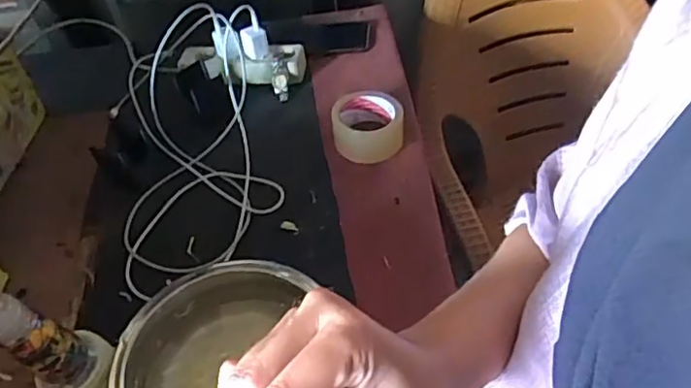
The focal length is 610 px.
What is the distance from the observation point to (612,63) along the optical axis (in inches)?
52.24

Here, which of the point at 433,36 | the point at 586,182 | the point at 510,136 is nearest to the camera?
the point at 586,182

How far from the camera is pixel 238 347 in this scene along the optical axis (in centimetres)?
65.2

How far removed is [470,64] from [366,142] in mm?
511

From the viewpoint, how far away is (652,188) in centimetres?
25.4

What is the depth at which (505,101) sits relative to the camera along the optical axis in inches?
51.05

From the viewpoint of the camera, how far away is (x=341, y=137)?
2.799 feet

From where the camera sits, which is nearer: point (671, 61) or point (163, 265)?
point (671, 61)

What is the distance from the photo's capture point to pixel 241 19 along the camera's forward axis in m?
0.968

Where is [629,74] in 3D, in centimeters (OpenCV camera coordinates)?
(13.6, -5.7, 29.2)

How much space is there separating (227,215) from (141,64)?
0.386 meters

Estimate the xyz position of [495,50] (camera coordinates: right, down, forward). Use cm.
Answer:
(30.9, -29.5, 126.1)

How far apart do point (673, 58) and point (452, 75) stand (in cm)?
98.5

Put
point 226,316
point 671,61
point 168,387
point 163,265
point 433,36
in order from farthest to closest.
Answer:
point 433,36, point 163,265, point 226,316, point 168,387, point 671,61

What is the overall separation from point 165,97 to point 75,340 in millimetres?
384

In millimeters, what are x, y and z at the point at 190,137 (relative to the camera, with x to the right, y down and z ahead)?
(-221, -81, 871)

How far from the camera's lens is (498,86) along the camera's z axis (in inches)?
50.60

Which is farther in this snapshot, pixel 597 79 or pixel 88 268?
pixel 597 79

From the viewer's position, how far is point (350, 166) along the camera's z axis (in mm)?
852

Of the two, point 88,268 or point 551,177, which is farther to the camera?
point 88,268

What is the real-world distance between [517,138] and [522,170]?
0.071 meters

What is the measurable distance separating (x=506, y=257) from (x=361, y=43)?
715 mm

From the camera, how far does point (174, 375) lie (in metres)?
0.616
